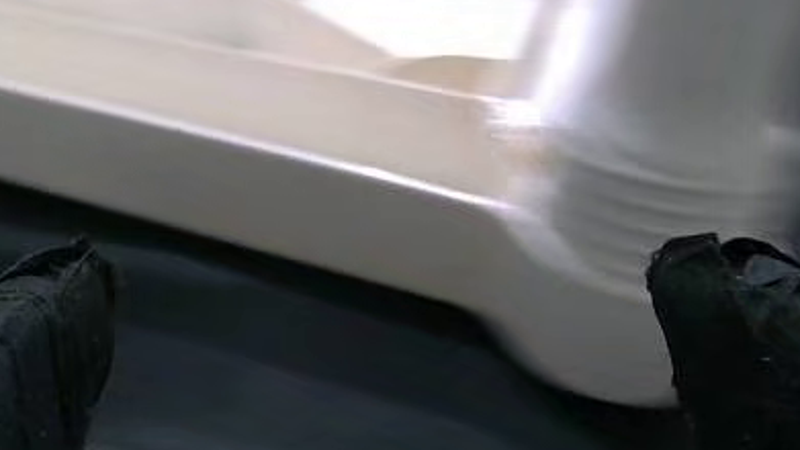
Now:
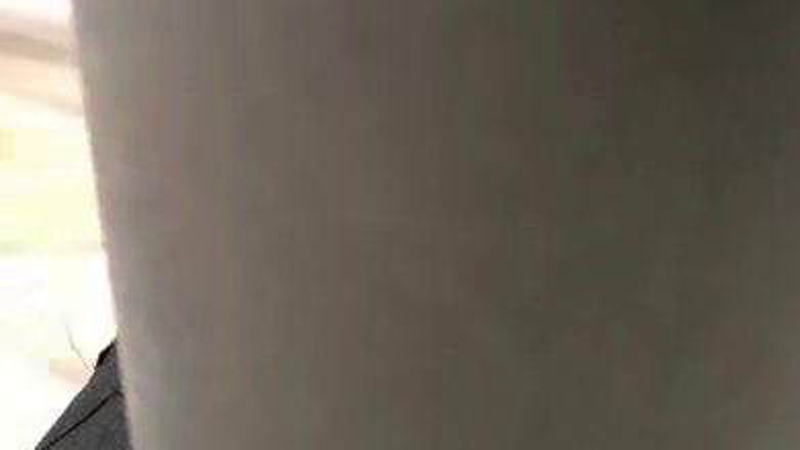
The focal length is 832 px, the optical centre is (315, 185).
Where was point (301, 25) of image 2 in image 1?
out of view
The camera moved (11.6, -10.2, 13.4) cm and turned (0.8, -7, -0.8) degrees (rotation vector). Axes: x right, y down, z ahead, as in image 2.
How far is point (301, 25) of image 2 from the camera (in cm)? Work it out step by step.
Match in image 1: out of view, so can't triangulate
Estimated depth ~ 4.5 cm
